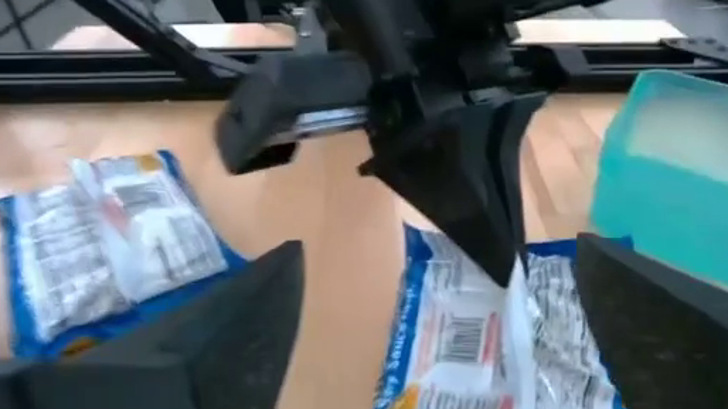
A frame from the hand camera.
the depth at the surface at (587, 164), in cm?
I'd say 34.4 centimeters.
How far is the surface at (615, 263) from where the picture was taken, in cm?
Looks like 8.6 centimeters.
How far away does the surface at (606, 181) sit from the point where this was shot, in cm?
I'd estimate 26.1 centimeters.
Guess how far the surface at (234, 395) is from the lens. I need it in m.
Depth: 0.073 meters.
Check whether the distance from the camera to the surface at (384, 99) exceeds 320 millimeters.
nope
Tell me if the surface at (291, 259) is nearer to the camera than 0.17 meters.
yep
